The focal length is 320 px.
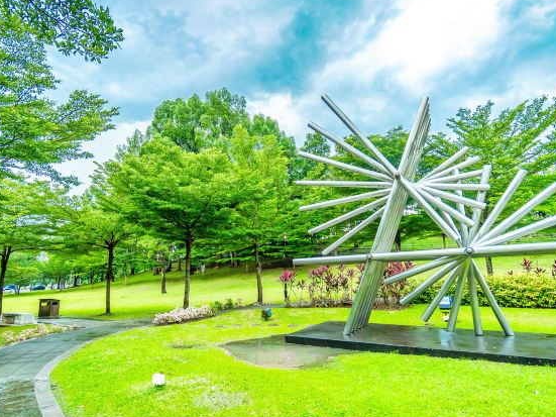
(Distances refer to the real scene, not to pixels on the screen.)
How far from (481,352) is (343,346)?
2904 millimetres

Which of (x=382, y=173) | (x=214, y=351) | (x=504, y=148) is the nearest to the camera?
(x=214, y=351)

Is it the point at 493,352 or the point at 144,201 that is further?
the point at 144,201

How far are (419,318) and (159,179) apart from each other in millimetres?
12183

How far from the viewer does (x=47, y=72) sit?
29.5 feet

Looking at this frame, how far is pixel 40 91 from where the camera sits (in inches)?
359

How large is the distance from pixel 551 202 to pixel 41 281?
7724 centimetres

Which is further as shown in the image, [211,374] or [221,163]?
[221,163]

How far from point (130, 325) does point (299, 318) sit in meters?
7.28

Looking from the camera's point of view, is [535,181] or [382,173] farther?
[535,181]

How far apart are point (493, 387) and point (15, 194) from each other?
20705mm

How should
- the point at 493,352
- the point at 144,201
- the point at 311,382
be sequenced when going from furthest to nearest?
the point at 144,201 → the point at 493,352 → the point at 311,382

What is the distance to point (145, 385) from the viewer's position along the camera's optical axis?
18.1 ft

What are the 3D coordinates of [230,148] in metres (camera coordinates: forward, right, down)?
(31.82, -4.78, -5.87)

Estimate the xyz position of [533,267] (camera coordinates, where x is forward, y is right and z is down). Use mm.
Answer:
(26169, 20715, 4816)

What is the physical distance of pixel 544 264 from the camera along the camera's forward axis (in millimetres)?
25156

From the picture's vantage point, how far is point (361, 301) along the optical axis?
8657 mm

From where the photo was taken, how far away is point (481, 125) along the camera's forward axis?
758 inches

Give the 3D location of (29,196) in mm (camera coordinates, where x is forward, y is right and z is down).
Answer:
(16923, -13488, -630)

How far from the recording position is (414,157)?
922 cm

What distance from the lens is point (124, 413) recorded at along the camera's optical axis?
440 cm

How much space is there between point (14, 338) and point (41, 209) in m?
8.20

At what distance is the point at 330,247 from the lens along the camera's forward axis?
9181 mm
